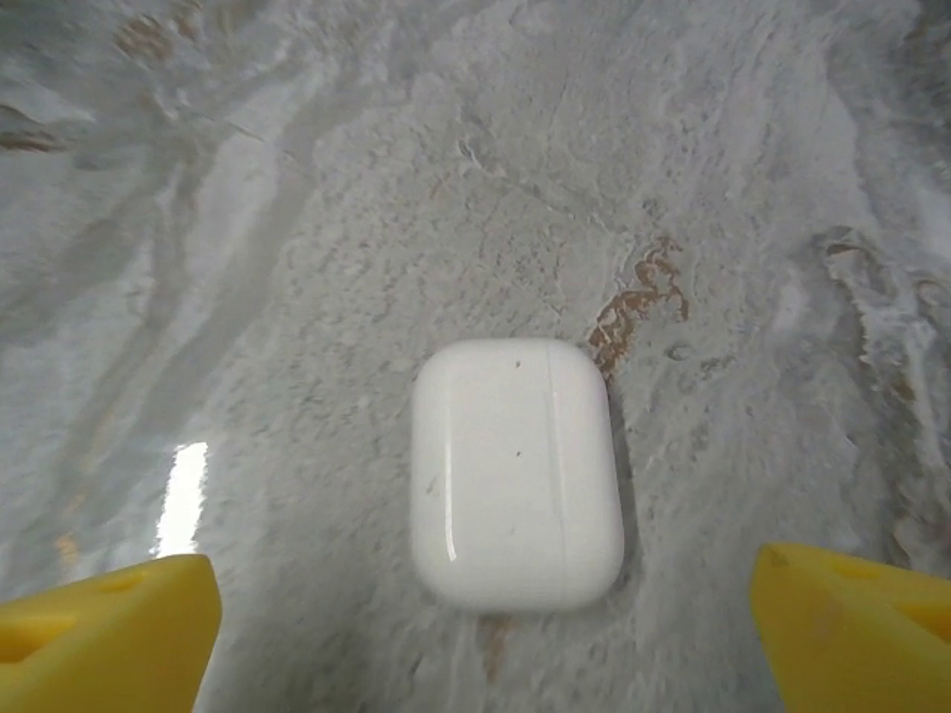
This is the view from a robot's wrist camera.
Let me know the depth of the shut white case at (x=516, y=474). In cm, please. 11.9
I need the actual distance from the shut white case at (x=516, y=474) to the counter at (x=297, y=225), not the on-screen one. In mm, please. 95
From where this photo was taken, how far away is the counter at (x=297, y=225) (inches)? 6.4
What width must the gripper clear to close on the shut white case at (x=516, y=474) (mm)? 43
